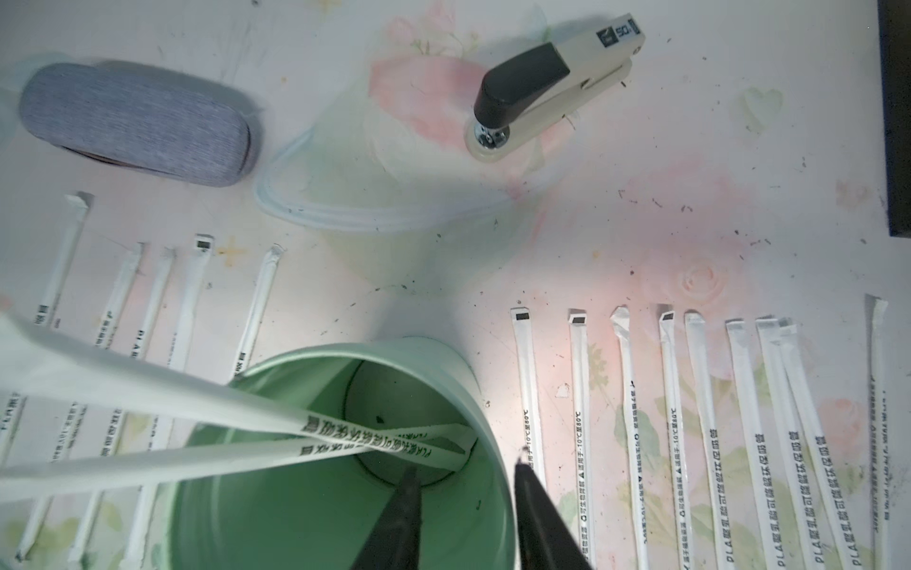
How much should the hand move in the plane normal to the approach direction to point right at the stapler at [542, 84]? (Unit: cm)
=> right 5 cm, then up 11 cm
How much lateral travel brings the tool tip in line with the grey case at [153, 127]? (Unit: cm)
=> left 23 cm
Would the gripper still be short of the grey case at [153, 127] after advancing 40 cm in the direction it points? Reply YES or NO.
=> NO
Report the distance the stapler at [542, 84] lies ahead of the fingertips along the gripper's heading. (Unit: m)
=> 0.19 m
